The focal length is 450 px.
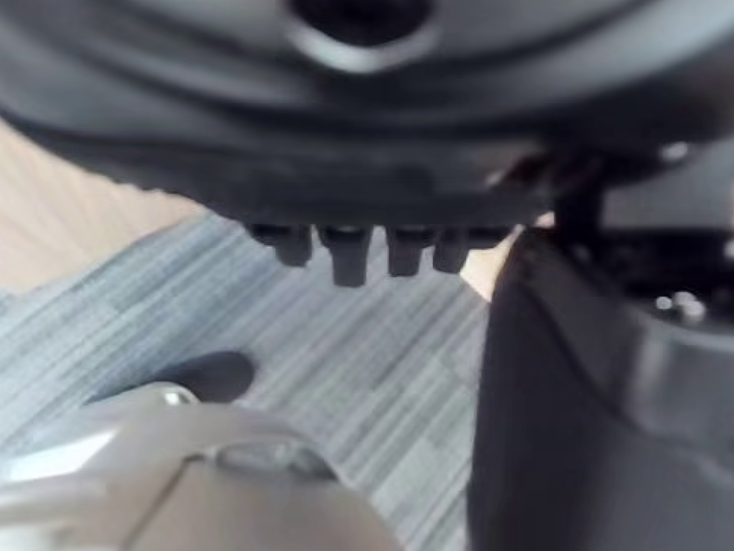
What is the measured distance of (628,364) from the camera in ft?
0.122

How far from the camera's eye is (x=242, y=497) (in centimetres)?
12.7

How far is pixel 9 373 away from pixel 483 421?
2.012 ft

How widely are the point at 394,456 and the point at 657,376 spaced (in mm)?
569

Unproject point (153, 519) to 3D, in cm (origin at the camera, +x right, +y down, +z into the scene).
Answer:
(-5.0, 5.7, 10.6)

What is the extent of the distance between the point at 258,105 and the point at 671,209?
56 mm

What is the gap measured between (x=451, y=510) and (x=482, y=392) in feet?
1.921

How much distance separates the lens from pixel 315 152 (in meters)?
0.051

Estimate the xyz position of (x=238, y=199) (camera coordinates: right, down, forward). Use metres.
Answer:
(-0.018, -0.011, 0.065)

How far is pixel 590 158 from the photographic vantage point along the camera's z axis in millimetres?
54

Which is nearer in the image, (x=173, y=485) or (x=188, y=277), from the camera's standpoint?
(x=173, y=485)

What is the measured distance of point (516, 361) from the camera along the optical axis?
4.9 centimetres

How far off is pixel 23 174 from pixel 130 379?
10.31 inches

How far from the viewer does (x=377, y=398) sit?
22.59 inches

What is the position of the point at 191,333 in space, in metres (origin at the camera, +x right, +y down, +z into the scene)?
(-0.210, 0.072, 0.552)

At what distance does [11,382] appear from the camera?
1.663 feet

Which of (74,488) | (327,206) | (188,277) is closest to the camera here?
(327,206)

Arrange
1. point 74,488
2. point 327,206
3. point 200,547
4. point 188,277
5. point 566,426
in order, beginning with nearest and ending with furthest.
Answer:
1. point 566,426
2. point 327,206
3. point 200,547
4. point 74,488
5. point 188,277

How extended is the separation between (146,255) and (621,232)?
59.3cm

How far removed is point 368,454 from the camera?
1.820ft

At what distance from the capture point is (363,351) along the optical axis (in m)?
0.586

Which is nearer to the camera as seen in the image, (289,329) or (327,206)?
(327,206)

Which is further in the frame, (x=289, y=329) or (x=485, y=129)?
(x=289, y=329)
